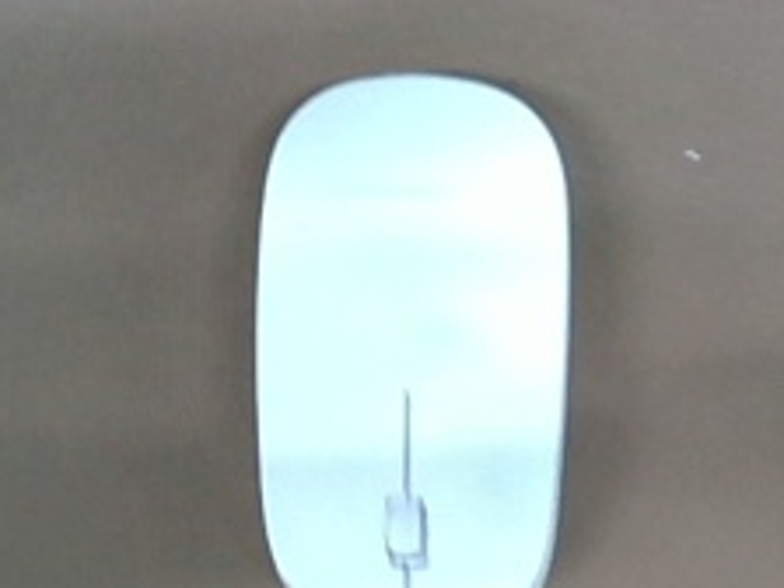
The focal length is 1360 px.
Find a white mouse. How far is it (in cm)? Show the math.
Position in the image: (414, 190)
Edge pixels: (257, 351), (565, 351)
Size in pixels = 565 - 257 = 308 px
Physical size ≈ 5.8 cm
Depth = focal length × physical size / size in pixels = 1360 × 5.8 / 308 = 25.6 cm
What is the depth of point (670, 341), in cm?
27.1
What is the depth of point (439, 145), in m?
0.250
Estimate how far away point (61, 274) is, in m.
0.269
